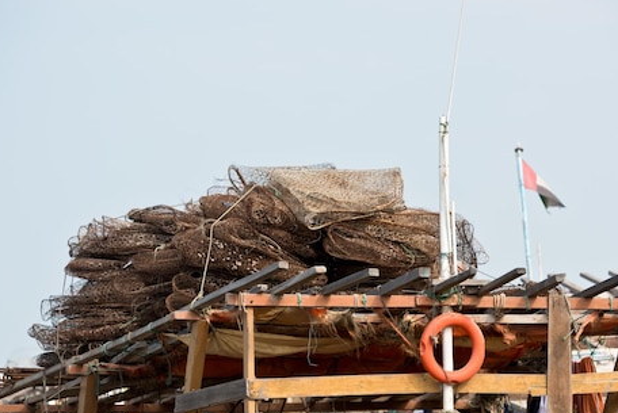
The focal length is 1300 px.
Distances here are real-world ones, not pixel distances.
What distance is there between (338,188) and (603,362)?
31.2 ft

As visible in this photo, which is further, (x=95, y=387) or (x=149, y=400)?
(x=149, y=400)

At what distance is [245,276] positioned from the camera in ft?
35.5

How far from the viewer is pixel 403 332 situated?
34.7 ft

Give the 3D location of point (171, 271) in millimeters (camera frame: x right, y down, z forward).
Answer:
(-1308, 619, 12377)

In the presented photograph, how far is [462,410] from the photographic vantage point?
547 inches

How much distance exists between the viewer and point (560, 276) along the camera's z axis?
10.1 meters

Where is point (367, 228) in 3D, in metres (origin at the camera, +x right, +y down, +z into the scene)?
(0.53, 0.19, 11.64)

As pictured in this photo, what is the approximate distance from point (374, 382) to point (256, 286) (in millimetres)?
1186

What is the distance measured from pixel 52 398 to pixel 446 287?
7.30m

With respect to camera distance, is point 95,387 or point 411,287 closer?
point 411,287

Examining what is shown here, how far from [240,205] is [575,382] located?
3398mm

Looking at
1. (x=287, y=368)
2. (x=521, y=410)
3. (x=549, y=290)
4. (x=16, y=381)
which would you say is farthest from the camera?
(x=521, y=410)

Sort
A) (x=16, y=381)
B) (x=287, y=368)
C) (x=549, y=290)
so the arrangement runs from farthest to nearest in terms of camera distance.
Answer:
(x=16, y=381), (x=287, y=368), (x=549, y=290)

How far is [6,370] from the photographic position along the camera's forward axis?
14.9 meters

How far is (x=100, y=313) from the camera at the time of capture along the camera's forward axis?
1327 cm

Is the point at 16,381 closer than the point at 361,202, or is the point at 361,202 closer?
the point at 361,202

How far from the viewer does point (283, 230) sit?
1173cm

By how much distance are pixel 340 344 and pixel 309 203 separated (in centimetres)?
126

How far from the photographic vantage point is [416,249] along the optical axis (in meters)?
11.7

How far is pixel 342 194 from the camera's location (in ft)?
38.6

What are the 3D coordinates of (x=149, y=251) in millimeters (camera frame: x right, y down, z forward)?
(-1587, 446, 12975)

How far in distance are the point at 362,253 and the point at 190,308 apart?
5.76ft
